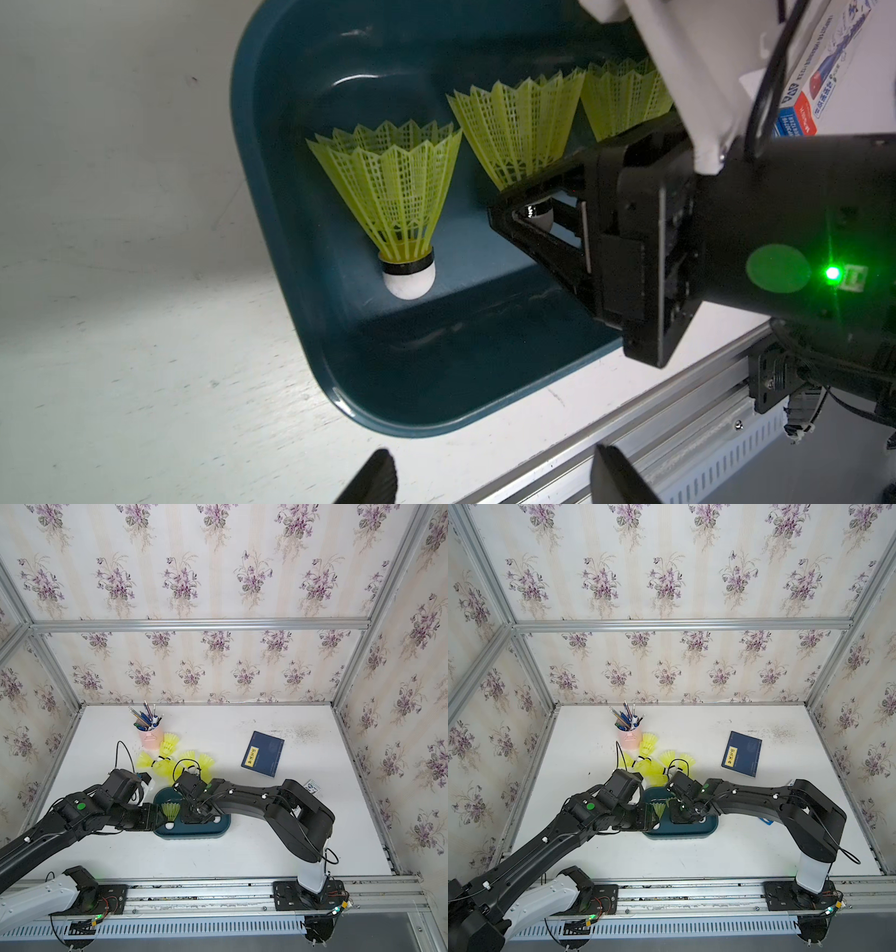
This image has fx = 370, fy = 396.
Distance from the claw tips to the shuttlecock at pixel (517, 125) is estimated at 0.127 m.
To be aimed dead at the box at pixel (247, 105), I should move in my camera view up.
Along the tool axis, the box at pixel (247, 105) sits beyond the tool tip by 0.055 m.
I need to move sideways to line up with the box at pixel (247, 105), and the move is 0.075 m to the left.
